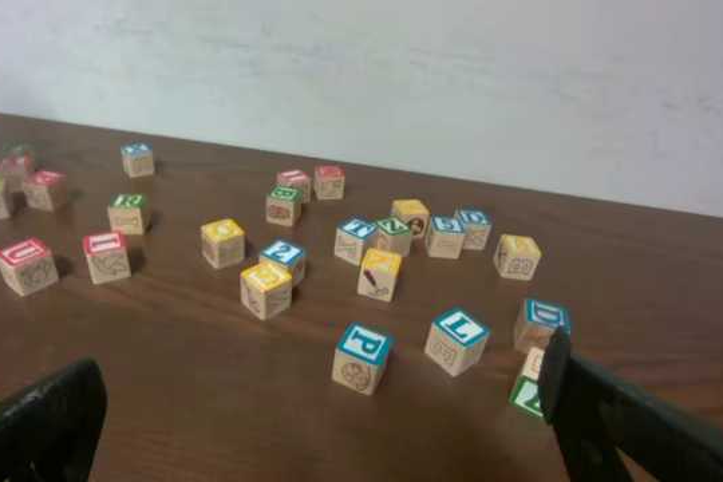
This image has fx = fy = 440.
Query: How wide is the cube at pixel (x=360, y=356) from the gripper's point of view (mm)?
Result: ~33 mm
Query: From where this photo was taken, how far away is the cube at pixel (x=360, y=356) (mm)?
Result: ~280 mm
